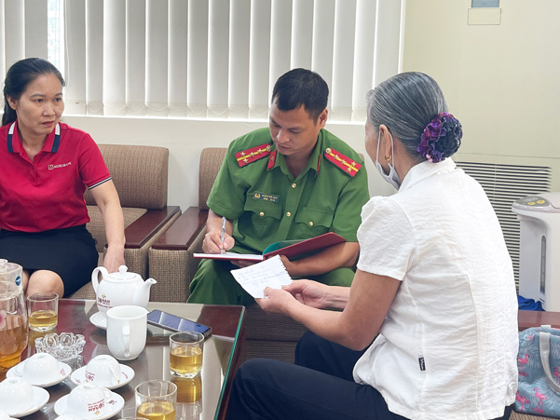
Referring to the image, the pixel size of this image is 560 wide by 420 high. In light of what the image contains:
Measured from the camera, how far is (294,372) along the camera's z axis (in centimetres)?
142

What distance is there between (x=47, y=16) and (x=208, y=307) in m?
1.96

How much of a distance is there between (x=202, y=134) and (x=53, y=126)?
37.9 inches

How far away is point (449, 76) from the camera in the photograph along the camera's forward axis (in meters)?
2.72

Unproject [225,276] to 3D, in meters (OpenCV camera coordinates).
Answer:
(-0.19, 0.23, 2.21)

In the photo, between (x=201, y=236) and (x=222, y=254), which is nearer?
(x=222, y=254)

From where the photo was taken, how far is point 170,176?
3.12m

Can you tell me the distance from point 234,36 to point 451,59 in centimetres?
101

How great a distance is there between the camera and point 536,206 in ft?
7.92

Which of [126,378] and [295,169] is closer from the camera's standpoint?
[126,378]

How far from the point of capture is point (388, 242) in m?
1.25

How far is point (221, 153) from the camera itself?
2946 mm

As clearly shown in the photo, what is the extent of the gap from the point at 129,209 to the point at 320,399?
5.82ft

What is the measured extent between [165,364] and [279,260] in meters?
0.62

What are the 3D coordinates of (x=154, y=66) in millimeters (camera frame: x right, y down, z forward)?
(-610, -695, 3070)

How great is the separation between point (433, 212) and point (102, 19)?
2.31 m

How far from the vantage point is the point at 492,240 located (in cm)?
131

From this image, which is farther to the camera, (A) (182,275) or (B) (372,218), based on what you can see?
(A) (182,275)

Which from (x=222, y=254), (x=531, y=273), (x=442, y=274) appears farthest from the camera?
(x=531, y=273)

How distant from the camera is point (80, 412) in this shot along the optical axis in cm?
109

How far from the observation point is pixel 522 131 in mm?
2703

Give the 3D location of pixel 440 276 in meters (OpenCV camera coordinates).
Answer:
(0.30, 0.13, 1.23)

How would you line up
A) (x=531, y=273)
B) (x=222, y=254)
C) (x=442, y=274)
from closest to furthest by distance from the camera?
(x=442, y=274), (x=222, y=254), (x=531, y=273)
